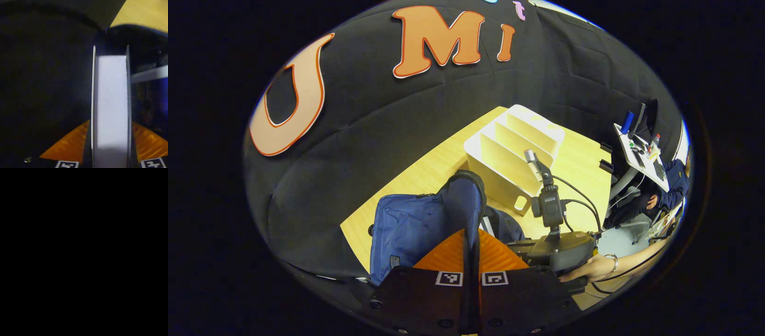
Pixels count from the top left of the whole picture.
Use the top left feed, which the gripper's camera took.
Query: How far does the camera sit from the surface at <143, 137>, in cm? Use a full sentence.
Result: In this image, the depth of the surface at <143, 137> is roughly 10.9 centimeters.
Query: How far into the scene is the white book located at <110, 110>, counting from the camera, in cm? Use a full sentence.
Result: The camera is separated from the white book located at <110, 110> by 12.1 centimeters.
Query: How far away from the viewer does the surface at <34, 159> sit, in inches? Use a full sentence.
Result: The surface at <34, 159> sits 3.3 inches from the camera.
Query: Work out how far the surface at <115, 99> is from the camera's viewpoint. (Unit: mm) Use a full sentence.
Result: From where the picture was taken, the surface at <115, 99> is about 124 millimeters away.
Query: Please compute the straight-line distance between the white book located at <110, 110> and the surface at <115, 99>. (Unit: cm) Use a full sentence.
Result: distance from the white book located at <110, 110> to the surface at <115, 99> is roughly 1.2 centimeters
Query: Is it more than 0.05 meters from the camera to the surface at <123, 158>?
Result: yep
